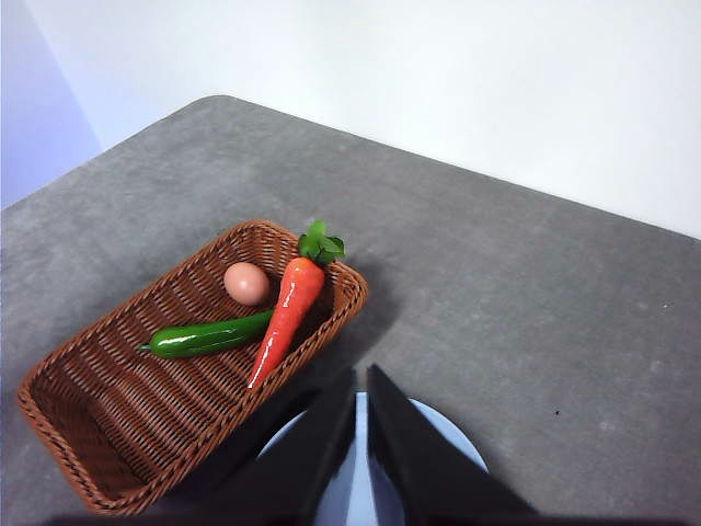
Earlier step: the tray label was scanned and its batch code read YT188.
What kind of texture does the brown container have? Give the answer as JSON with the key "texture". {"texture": "woven"}
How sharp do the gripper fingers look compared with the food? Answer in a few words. Blurrier than the food
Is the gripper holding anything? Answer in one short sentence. No, the gripper does not appear to be holding anything.
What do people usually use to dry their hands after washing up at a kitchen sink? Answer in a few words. A kitchen towel
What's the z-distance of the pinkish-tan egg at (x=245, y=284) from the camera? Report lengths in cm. 53
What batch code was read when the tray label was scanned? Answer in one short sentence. The batch code was YT188.
